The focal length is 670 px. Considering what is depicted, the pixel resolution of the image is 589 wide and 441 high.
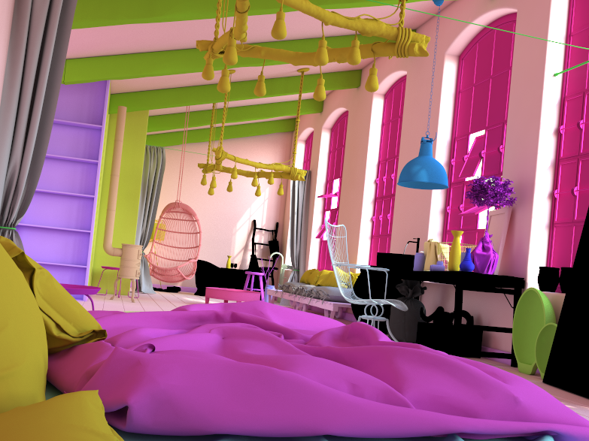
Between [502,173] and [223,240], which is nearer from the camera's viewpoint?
[502,173]

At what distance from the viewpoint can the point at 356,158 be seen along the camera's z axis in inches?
432

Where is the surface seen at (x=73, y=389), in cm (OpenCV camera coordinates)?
(-59, 45, 175)

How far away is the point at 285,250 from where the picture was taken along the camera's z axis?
1466 centimetres

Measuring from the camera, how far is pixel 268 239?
591 inches

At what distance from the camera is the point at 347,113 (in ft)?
40.3

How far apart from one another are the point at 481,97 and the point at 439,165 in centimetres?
139

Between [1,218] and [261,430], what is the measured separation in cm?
332

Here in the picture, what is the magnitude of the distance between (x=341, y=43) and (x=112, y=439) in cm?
832

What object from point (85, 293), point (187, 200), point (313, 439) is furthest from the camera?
point (187, 200)

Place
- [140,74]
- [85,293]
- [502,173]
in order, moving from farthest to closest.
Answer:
[140,74] → [502,173] → [85,293]

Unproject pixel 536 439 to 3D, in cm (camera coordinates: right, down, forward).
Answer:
(70, 64, 193)

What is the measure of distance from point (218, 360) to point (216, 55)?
4.24 m

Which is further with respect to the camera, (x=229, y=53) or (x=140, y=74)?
(x=140, y=74)

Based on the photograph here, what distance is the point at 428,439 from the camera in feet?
6.06

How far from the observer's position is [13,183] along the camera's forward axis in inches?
168

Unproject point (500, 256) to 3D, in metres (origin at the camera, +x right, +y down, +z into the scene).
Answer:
(1.96, 0.35, 6.42)

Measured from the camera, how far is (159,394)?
1491 millimetres

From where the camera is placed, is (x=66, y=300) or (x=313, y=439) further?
(x=66, y=300)

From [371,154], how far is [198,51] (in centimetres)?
337

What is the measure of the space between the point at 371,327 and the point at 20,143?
9.72 ft

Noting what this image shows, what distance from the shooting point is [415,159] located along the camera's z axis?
6.96m

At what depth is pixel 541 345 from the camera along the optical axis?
544cm
